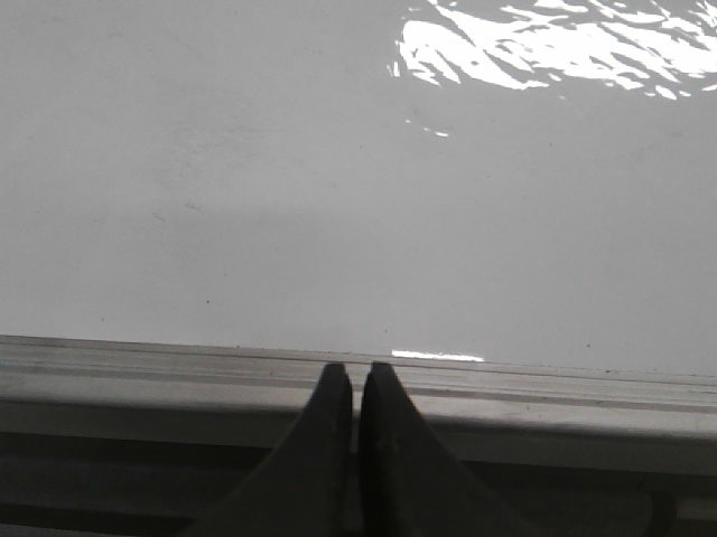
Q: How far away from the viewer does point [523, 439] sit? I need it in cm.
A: Point [523, 439] sits about 17.7 cm away.
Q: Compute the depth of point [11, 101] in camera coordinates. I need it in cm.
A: Estimated at 19.5 cm.
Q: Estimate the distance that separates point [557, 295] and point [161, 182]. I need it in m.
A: About 0.139 m.
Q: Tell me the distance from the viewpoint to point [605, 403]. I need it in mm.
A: Close to 178 mm.
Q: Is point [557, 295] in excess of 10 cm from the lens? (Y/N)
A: Y
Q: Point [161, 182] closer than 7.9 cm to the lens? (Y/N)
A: N
